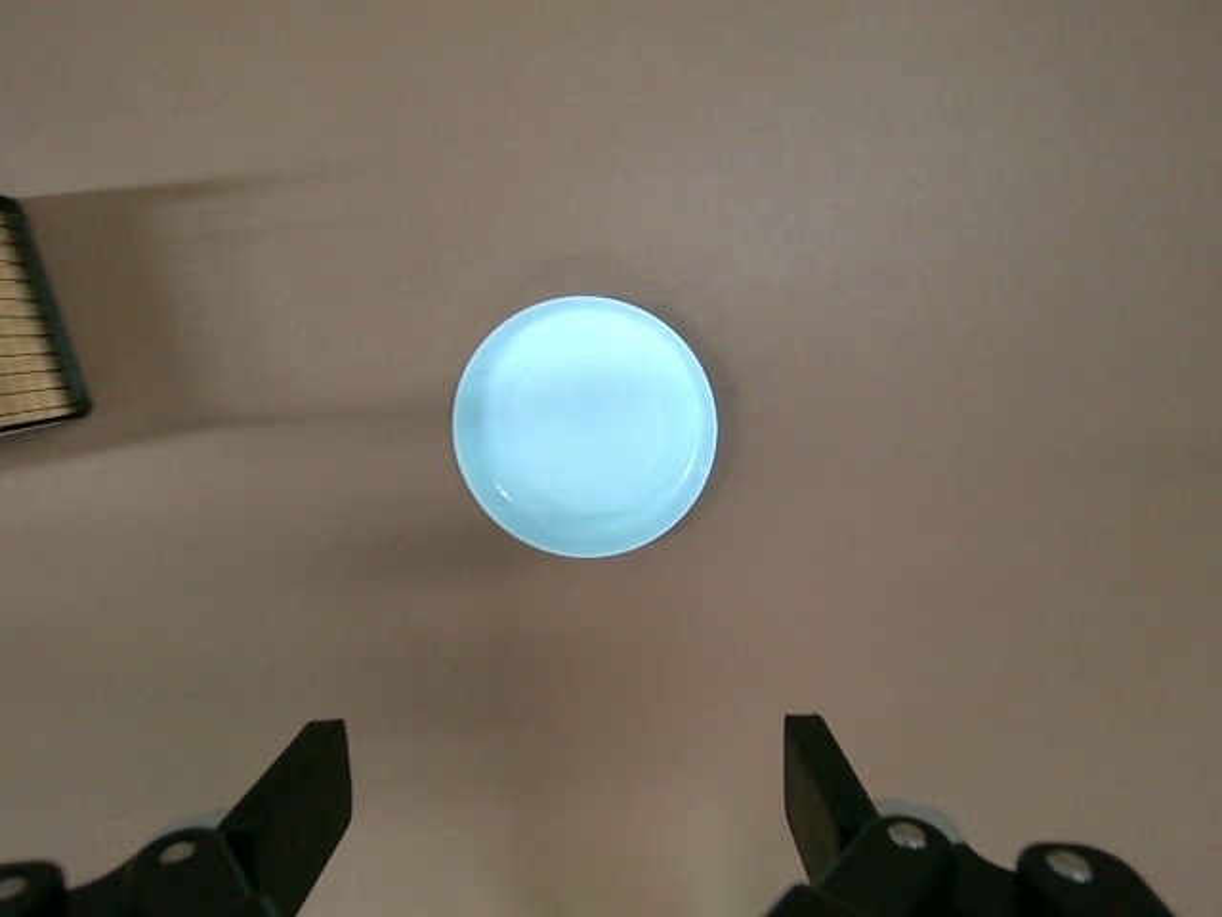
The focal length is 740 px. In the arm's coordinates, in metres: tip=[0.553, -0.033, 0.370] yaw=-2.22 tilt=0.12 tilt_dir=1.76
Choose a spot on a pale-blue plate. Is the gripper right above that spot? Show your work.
Pale-blue plate: at (585, 423)
Spot straight below the gripper: (635, 441)
Offset right in the image ≈ -0.035 m
Offset up in the image ≈ 0.013 m
Image right, in the arm's axes = (cos(yaw), sin(yaw)) = (cos(-2.22), sin(-2.22)) = (-0.605, -0.797)
Image up, in the arm's axes = (-sin(yaw), cos(yaw)) = (0.797, -0.605)
Move = offset right × image right + offset up × image up = -0.035 × (-0.605, -0.797) + 0.013 × (0.797, -0.605) = (0.032, 0.020) m
Goal = tip + move = (0.553, -0.033) + (0.032, 0.020) = (0.585, -0.013) m
Length of the move = √(0.032² + 0.020²) = 0.038 m
Lined up (within 0.02 m)? 0.038 ≥ 0.02, so no
